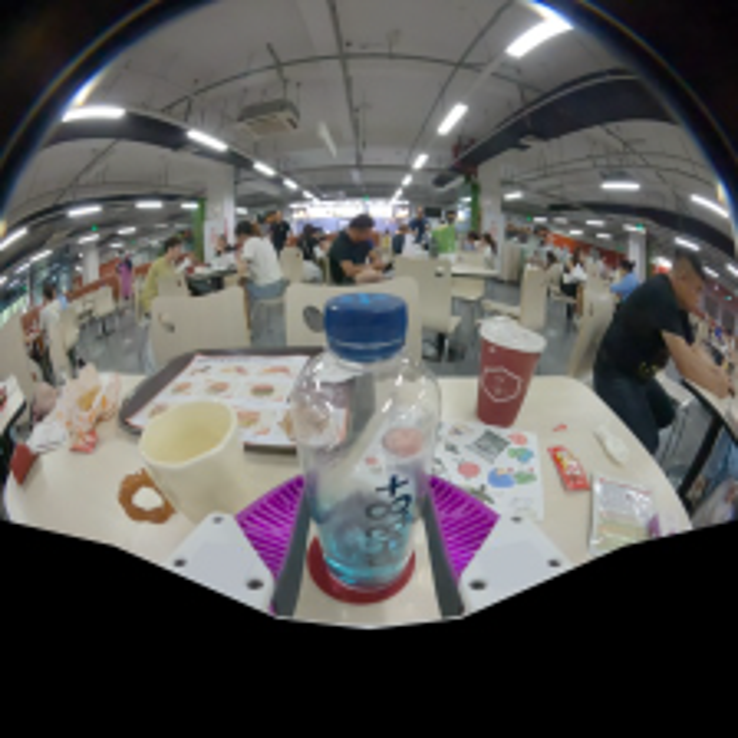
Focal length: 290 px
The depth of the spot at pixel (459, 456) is 0.31 metres.
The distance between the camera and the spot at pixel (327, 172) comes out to 6.12 metres.
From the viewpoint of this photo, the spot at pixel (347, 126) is 3.80 metres away.
